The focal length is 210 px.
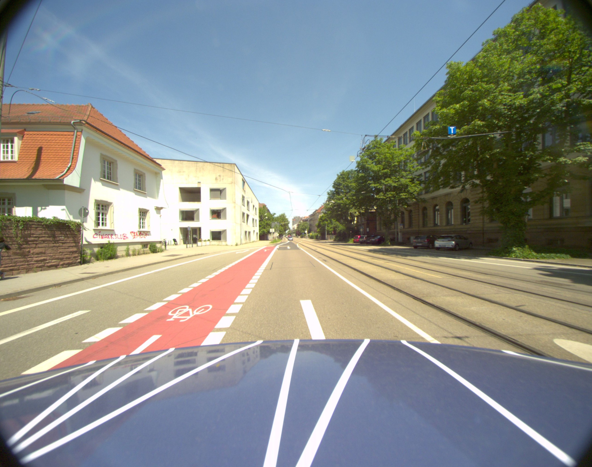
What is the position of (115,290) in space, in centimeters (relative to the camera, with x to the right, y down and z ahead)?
(-613, 186, 701)

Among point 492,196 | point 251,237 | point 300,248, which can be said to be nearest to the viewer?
point 492,196

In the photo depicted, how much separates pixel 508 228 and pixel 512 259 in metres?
2.08

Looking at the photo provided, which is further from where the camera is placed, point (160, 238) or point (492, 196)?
point (160, 238)

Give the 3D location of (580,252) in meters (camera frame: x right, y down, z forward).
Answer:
(18.92, 1.11, 13.90)

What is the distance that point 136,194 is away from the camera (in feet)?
54.8

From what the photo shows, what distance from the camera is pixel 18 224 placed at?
8.55m

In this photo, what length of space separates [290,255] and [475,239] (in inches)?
771

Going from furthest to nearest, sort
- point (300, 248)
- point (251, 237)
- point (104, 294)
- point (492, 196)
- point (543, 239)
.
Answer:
1. point (251, 237)
2. point (300, 248)
3. point (543, 239)
4. point (492, 196)
5. point (104, 294)

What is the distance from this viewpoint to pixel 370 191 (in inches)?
1214

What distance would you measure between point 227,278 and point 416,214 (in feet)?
103

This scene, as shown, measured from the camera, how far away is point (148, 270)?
11254 millimetres

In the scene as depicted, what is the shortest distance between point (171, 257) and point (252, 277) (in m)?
11.3

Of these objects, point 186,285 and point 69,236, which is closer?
point 186,285

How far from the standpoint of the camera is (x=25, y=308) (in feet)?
17.7

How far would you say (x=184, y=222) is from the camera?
1334 inches

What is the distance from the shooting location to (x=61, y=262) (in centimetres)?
1028

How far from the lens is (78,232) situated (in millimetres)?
11055

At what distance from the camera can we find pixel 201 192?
1340 inches

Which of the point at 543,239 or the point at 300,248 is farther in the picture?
the point at 300,248

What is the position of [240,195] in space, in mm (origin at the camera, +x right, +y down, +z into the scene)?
(-10275, -7237, 37484)

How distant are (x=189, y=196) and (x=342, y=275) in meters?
37.1

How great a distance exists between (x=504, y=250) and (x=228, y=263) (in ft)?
56.9
